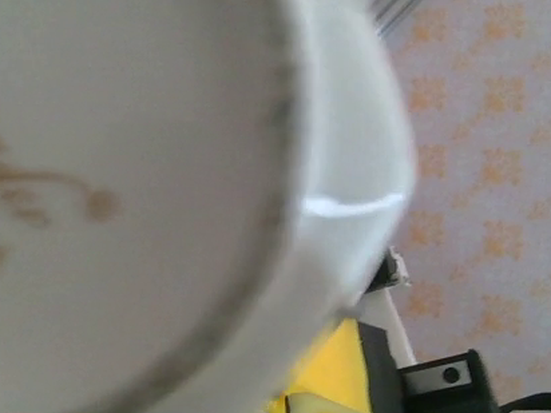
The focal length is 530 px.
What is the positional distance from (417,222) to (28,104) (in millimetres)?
726

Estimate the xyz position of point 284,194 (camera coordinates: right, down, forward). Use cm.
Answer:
(0.1, -0.1, 4.7)

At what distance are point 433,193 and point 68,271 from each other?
0.726m

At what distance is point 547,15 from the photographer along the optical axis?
0.687 metres

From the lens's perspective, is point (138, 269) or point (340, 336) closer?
point (138, 269)

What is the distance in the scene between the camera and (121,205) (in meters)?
0.047

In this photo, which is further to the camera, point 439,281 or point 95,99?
point 439,281

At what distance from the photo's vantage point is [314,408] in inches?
3.40

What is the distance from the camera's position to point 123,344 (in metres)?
0.045

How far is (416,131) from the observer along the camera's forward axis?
752 millimetres

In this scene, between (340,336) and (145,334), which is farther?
(340,336)

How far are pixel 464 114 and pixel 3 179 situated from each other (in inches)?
29.16

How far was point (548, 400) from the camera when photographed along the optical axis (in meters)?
0.270

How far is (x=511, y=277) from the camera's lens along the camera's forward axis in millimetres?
677

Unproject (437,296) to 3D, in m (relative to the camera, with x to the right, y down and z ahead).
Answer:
(0.216, 0.120, 0.717)

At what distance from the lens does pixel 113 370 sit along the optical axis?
1.76 inches

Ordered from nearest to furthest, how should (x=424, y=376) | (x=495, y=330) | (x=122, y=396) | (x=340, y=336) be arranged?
(x=122, y=396), (x=340, y=336), (x=424, y=376), (x=495, y=330)

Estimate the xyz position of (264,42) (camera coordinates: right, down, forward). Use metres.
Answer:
(-0.001, -0.014, 0.047)

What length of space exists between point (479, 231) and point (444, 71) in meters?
0.222

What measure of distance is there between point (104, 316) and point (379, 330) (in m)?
0.134

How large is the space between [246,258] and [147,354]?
1.2 cm

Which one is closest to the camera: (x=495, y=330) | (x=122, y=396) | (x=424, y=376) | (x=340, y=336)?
(x=122, y=396)

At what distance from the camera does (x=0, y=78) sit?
0.046 meters
